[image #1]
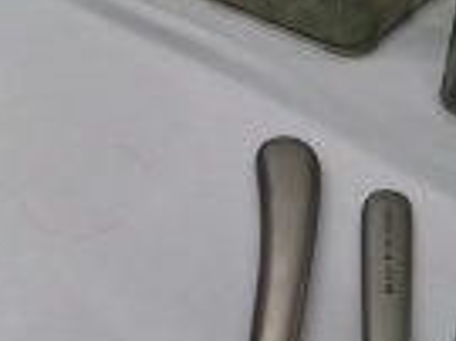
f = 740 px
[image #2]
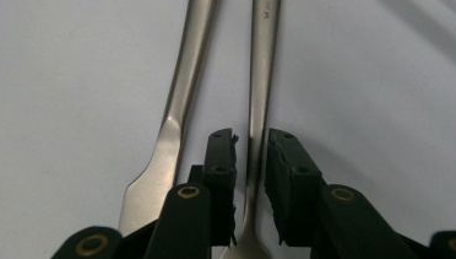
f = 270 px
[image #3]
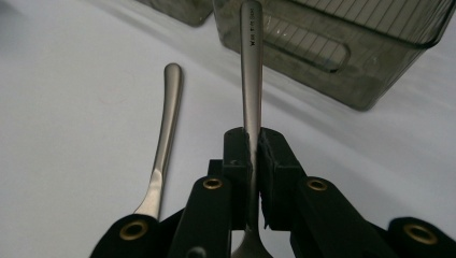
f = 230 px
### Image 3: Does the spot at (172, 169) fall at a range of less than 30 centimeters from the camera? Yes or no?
Yes

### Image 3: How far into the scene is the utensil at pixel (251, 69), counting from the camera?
~10.4 centimeters

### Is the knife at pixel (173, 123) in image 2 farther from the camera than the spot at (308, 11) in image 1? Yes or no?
No

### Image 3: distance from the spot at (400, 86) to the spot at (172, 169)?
~20.0 centimeters

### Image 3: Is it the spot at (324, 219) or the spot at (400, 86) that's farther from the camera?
The spot at (400, 86)

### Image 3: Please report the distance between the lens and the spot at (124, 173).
~19.4 centimeters

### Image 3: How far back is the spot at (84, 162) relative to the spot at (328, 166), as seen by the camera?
~2.8 centimeters

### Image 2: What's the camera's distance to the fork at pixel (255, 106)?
~11.6 centimeters

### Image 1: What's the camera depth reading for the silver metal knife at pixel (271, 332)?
~17.6 centimeters

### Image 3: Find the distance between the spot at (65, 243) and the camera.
~17.8 centimeters

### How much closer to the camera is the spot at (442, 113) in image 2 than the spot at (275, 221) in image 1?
9.0 centimeters

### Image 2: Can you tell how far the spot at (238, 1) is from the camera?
~12.1 centimeters

